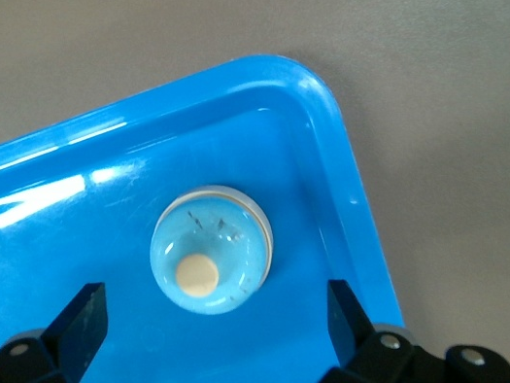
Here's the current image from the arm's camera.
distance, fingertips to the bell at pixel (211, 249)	1.8 cm.
